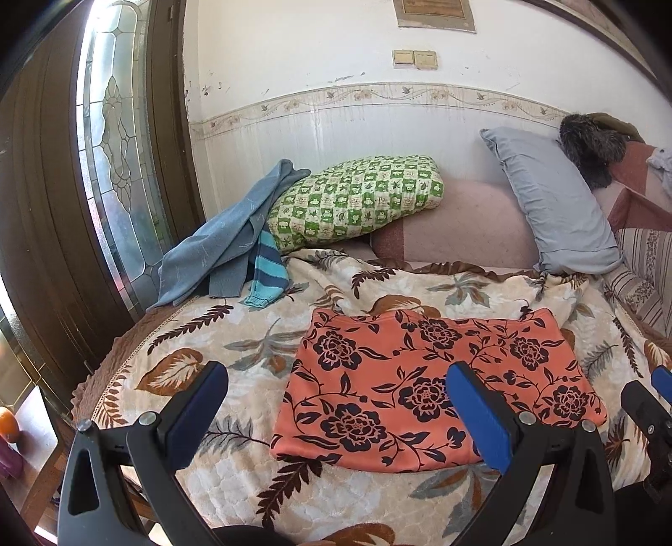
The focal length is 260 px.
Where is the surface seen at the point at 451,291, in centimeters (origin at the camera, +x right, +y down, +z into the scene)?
(27.3, 0.5, 56.4)

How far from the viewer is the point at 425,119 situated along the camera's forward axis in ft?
2.604

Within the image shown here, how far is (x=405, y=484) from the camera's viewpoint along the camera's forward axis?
225mm

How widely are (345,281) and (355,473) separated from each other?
42.3 cm

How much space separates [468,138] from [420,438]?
101.9 cm

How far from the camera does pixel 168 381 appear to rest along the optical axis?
1.186 ft

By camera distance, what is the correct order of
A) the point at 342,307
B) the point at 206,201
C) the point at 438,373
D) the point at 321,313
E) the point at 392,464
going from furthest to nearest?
the point at 206,201, the point at 342,307, the point at 321,313, the point at 438,373, the point at 392,464

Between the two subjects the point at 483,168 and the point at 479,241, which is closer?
the point at 479,241

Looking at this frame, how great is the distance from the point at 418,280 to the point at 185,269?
59.3cm

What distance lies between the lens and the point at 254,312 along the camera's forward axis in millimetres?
544

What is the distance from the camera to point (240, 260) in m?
0.639

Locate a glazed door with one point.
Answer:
(114, 168)

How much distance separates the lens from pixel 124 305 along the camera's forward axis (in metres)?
0.746

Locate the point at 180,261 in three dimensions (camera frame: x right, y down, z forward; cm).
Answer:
(-40.3, -7.3, 58.5)

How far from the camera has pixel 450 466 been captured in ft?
0.737

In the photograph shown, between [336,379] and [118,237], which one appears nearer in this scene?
[336,379]

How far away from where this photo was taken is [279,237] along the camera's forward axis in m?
0.680

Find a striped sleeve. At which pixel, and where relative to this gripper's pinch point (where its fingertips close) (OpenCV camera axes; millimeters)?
[269,273], offset (-167, -75, 507)

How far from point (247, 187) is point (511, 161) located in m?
1.140

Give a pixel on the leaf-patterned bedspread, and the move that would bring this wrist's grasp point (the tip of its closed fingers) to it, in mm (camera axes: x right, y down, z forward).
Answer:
(235,332), offset (-200, 52, 359)
